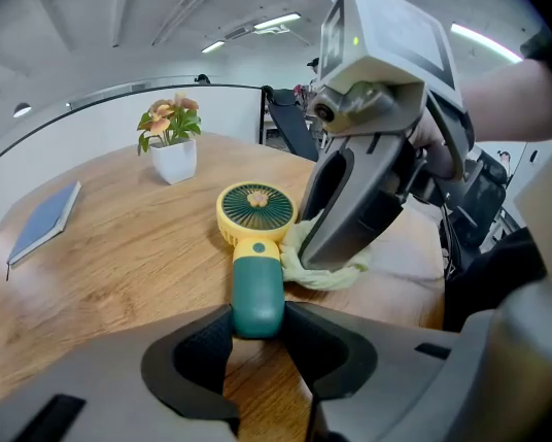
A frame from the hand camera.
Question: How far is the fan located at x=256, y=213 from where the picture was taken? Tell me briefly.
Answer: I'd say 12.6 cm.

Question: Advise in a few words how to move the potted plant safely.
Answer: Hold the pot and keep it upright.

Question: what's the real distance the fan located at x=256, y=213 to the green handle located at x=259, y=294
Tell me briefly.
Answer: approx 6.2 cm

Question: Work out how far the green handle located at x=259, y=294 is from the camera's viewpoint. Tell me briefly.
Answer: 9.3 cm from the camera.

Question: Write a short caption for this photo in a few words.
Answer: Grippers working at a wooden table

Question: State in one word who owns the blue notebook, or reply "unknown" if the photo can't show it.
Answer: Unknown

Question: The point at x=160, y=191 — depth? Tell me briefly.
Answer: It's about 21.5 cm away.

